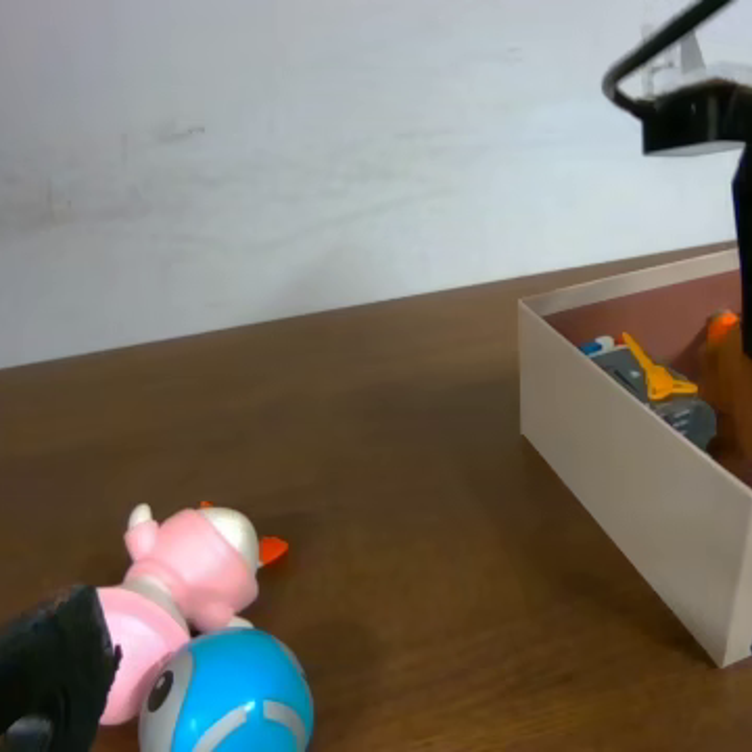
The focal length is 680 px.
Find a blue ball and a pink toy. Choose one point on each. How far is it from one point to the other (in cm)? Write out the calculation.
Blue ball: pixel (226, 700), depth: about 22.0 cm
Pink toy: pixel (191, 583), depth: about 29.8 cm
Gap across the image: about 4.3 cm
Depth gap = 29.8 - 22.0 = 7.8 cm
Total distance = sqrt(gap across the image^2 + depth gap^2) = sqrt(4.3^2 + 7.8^2) = 8.9 cm
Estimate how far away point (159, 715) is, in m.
0.22
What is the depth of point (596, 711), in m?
0.27
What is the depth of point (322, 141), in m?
0.56
